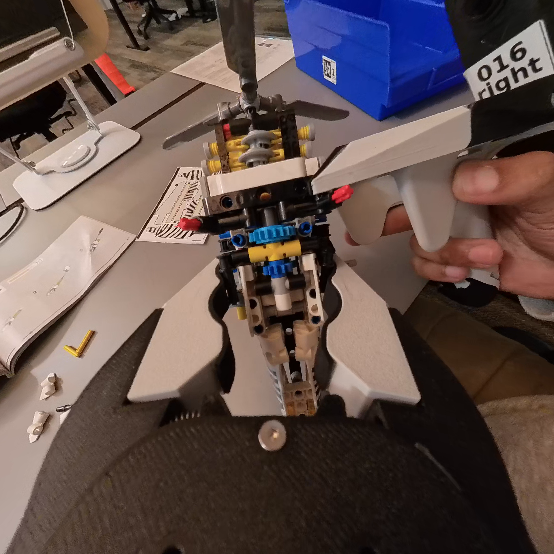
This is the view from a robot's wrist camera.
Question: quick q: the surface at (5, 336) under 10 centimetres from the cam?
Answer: no

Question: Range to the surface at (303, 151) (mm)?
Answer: 124 millimetres

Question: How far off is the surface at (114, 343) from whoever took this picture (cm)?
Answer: 23.8 centimetres

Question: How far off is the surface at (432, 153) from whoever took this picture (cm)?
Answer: 9.1 centimetres

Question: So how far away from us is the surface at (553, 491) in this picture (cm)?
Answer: 13.0 centimetres

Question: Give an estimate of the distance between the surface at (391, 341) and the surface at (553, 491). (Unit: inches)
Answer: 6.4 inches

